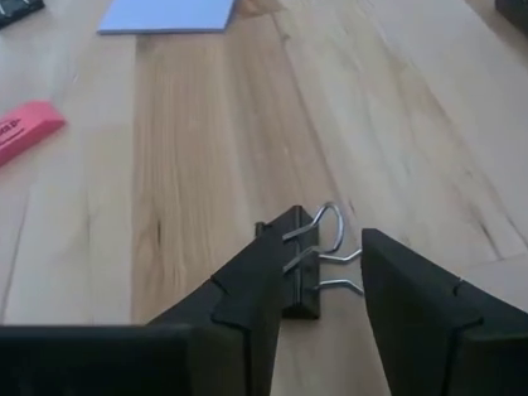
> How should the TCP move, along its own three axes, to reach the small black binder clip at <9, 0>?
0.178 meters to the left, 0.067 meters up, 0.171 meters forward
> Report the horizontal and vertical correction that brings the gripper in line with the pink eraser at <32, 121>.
0.124 meters to the left, 0.013 meters up
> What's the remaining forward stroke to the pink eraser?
roughly 0.083 meters
